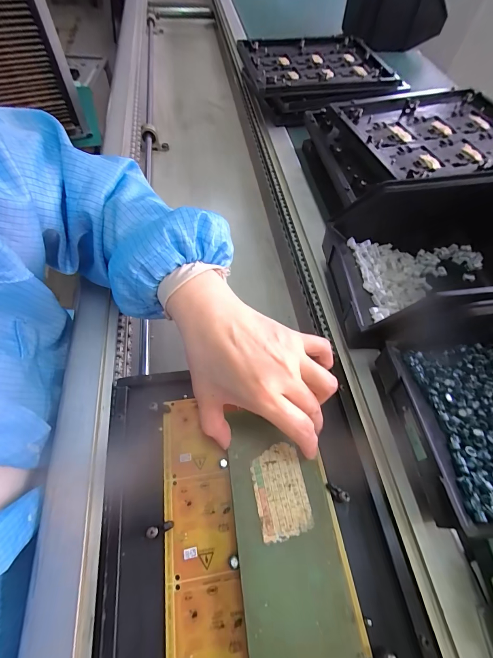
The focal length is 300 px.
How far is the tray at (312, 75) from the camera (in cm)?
60.6
